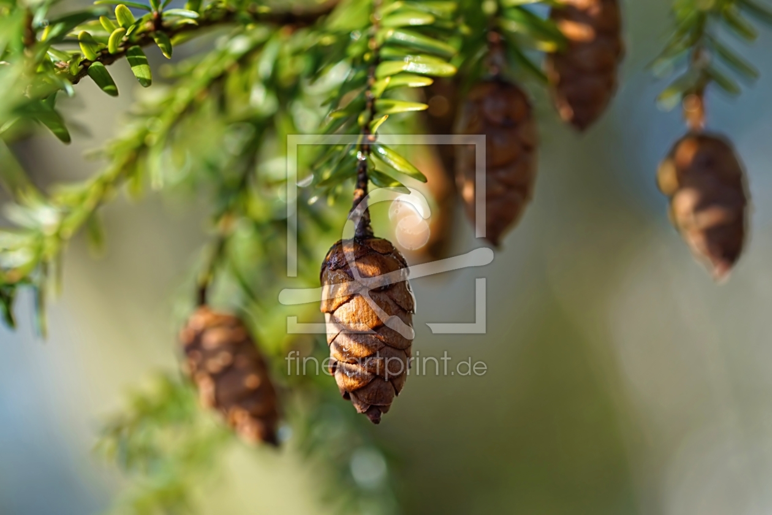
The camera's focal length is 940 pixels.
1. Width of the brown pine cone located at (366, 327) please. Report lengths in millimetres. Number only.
10
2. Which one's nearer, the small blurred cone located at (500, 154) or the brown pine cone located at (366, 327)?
brown pine cone
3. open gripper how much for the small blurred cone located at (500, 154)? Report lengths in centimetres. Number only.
1.1
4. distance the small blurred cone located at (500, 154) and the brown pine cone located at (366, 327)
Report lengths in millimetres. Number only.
35
